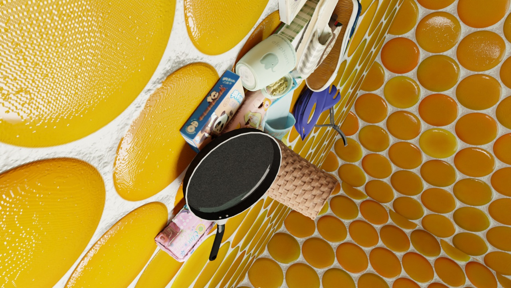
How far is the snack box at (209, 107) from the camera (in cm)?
70.0
